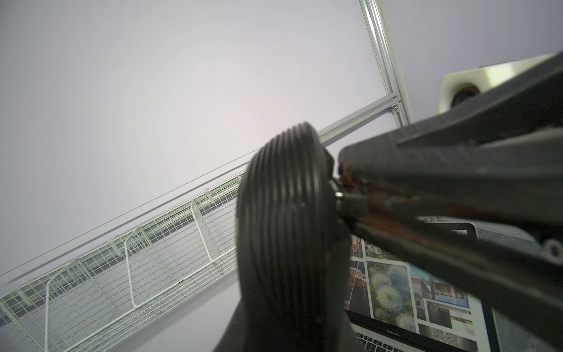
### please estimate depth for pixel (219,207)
48.3 centimeters

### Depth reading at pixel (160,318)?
46.7 centimeters

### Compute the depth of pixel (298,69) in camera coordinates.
54.7 centimeters

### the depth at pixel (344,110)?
60.2 centimeters

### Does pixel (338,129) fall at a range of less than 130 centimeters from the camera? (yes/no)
yes

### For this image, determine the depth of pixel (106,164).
41.0 centimeters

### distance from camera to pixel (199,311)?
49.5 centimeters

